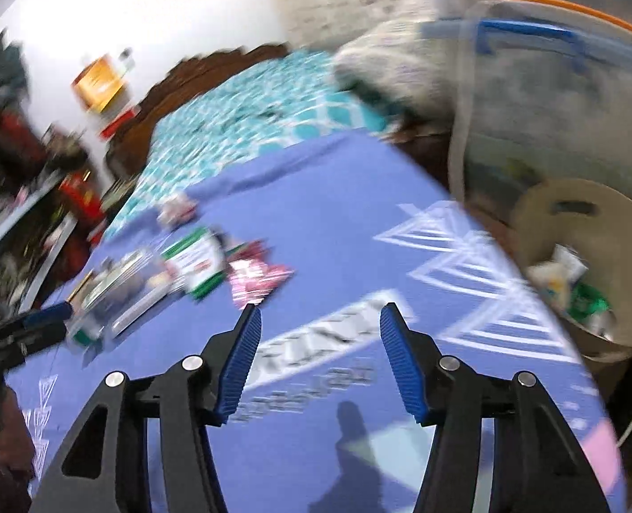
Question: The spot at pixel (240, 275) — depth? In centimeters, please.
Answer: Roughly 26.2 cm

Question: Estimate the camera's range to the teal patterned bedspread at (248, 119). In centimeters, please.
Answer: Roughly 108.4 cm

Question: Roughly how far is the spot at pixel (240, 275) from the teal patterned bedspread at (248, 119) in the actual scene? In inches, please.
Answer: Roughly 41.6 in

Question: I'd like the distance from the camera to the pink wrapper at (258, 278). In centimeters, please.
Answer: Roughly 25.5 cm

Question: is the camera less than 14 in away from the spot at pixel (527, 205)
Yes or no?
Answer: Yes

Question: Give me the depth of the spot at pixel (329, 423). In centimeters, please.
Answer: Roughly 14.7 cm

